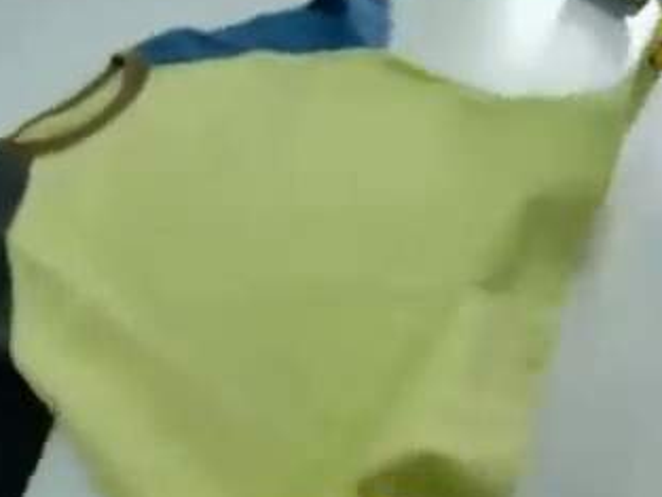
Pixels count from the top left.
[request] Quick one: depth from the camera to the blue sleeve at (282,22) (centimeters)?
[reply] 38.0 cm.
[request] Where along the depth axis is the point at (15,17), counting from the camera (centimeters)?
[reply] 42.6 cm.
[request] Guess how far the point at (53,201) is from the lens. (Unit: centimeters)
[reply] 22.5 cm.
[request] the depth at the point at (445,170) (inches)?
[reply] 10.6 in.
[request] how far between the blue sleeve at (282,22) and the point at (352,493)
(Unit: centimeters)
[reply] 38.5 cm.
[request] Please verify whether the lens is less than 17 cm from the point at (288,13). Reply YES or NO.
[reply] NO.
